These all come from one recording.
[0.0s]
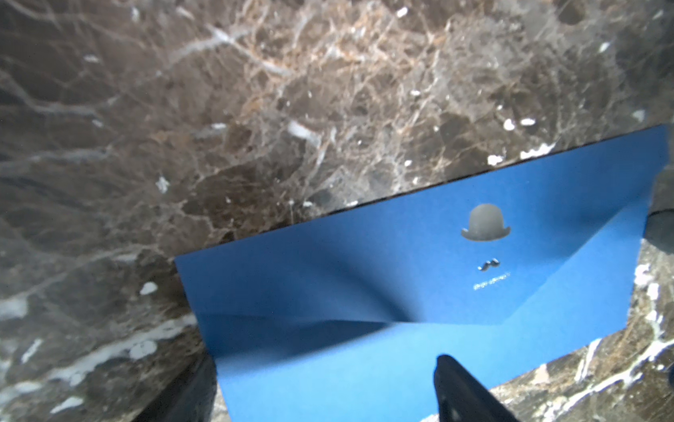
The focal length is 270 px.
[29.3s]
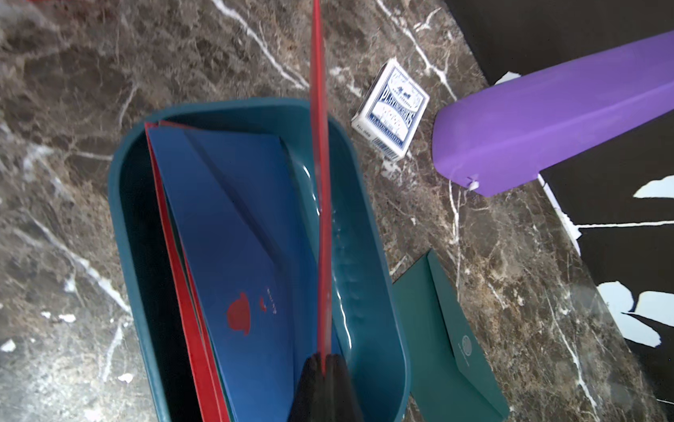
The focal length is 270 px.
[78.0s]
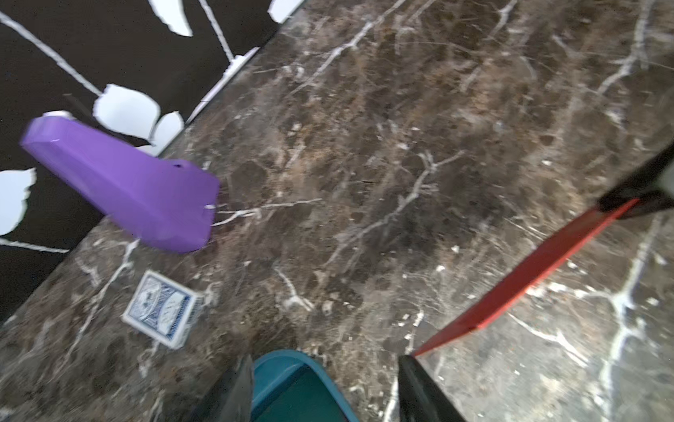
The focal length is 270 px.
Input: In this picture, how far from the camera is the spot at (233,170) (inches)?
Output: 16.2 inches
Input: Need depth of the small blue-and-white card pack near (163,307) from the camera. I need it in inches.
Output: 13.0 inches
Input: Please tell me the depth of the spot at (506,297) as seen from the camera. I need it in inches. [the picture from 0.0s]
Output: 5.1 inches
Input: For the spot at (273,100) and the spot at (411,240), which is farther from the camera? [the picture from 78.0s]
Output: The spot at (273,100)
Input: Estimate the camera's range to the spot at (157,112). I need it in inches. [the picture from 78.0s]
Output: 17.5 inches
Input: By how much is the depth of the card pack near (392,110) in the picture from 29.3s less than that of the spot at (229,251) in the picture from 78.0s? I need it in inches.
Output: 2.4 inches
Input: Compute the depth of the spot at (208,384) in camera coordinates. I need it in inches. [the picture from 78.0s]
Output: 12.2 inches
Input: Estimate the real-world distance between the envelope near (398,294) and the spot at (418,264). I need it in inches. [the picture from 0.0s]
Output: 0.5 inches
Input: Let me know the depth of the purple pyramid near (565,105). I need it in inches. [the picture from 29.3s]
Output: 10.0 inches
